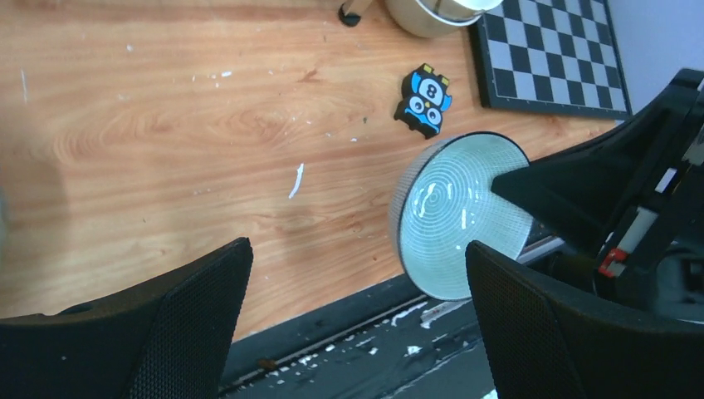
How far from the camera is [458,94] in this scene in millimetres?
419

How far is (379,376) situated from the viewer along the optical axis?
1.054ft

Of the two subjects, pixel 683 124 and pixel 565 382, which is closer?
pixel 565 382

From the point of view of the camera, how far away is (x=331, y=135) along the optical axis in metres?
0.336

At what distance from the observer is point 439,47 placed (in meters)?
0.416

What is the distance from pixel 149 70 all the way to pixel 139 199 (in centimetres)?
10.1

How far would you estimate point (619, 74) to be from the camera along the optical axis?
0.560 meters

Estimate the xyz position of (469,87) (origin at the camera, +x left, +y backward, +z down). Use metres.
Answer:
(-0.133, -0.429, -0.138)

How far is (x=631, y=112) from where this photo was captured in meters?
0.554

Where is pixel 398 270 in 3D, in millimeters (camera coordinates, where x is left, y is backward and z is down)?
(-38, -347, 65)

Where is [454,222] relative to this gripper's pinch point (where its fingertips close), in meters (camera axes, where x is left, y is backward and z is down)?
(-0.071, -0.112, -0.005)

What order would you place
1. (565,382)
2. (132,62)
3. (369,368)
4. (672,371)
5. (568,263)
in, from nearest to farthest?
(672,371) → (565,382) → (132,62) → (369,368) → (568,263)

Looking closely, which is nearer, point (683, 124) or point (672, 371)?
point (672, 371)

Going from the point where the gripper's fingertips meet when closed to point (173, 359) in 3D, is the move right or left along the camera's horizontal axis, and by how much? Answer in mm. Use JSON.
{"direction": "left", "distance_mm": 46}

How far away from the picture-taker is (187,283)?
3.78 inches

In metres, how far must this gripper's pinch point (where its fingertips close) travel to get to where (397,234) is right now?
0.062

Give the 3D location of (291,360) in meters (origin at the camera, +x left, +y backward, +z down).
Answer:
(0.054, -0.292, 0.128)

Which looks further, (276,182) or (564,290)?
(276,182)

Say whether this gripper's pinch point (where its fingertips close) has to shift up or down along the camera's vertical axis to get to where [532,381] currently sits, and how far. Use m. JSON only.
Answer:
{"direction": "down", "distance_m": 0.028}

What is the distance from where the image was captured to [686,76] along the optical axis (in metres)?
0.170

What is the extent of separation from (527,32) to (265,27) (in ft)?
1.125

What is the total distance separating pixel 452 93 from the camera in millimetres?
414

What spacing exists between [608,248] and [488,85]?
0.899 ft

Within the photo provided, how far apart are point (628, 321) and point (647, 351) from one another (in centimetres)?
1.4

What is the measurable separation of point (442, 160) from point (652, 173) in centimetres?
11.3

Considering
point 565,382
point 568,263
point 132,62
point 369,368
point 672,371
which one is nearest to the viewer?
point 672,371

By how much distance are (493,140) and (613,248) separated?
0.089 meters
